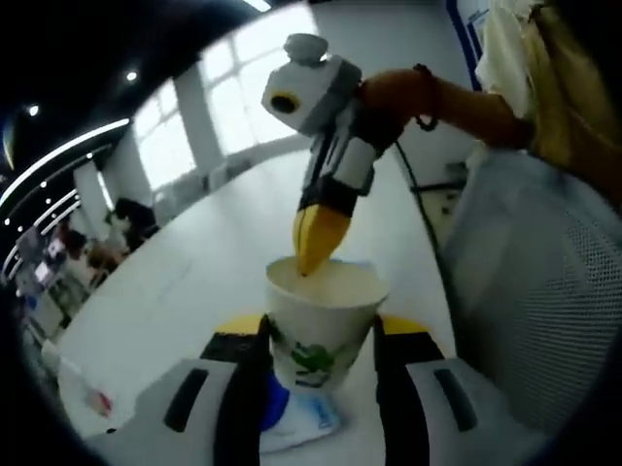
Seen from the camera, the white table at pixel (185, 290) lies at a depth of 0.366 m.
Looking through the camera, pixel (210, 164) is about 2.638 m away.
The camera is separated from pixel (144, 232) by 1.817 m.
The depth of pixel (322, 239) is 0.132 m.
